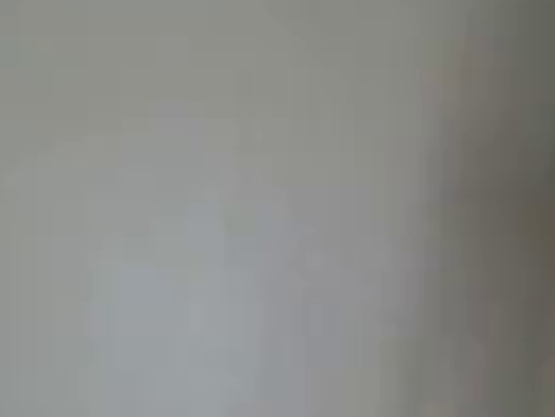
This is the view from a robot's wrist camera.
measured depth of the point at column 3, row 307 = 570 mm.
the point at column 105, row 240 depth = 558 mm.
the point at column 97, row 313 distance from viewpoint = 562 mm.
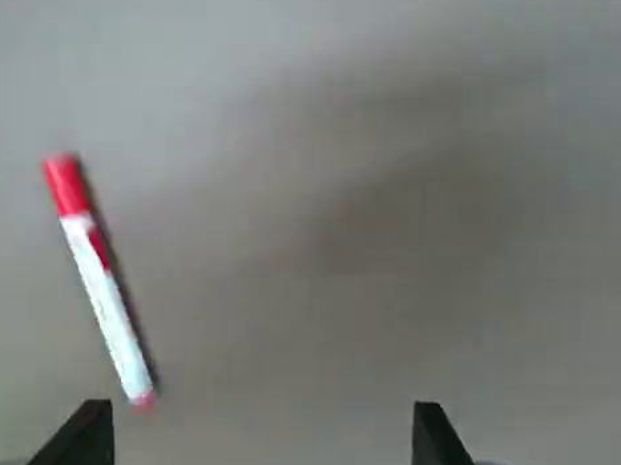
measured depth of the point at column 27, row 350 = 280 mm.
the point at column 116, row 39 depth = 237 mm.
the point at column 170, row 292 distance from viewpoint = 272 mm.
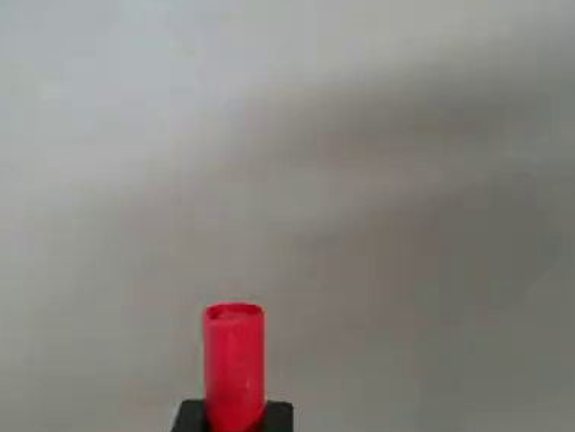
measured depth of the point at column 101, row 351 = 283 mm.
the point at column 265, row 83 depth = 254 mm.
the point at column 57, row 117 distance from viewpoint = 258 mm.
